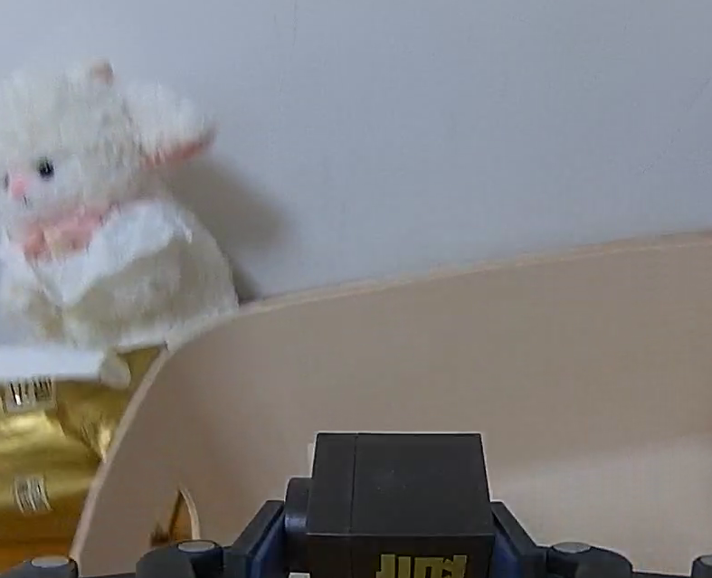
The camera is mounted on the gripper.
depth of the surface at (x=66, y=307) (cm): 36.8
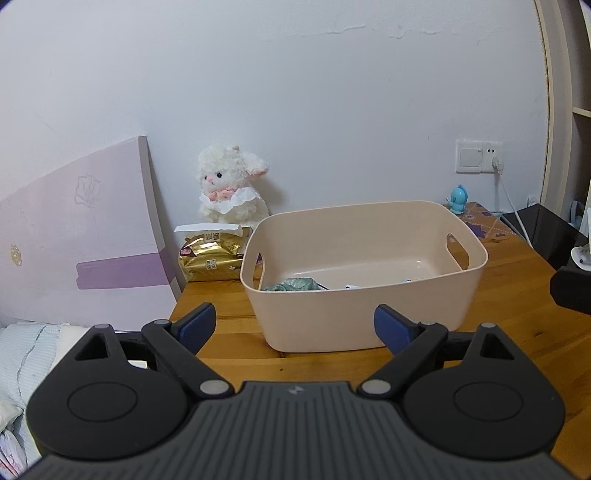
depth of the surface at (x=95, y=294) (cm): 68.8
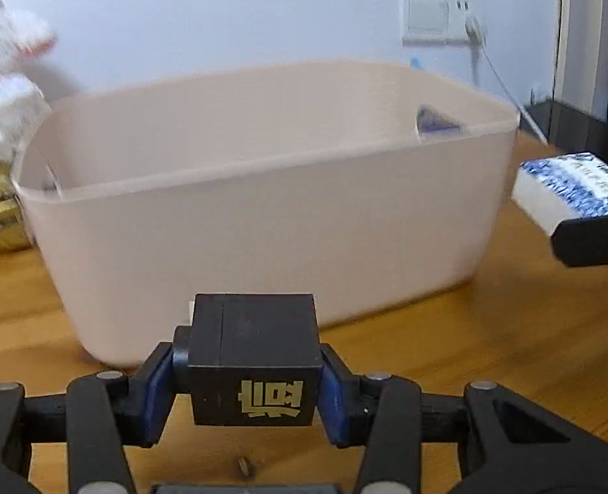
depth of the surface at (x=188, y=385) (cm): 13.1
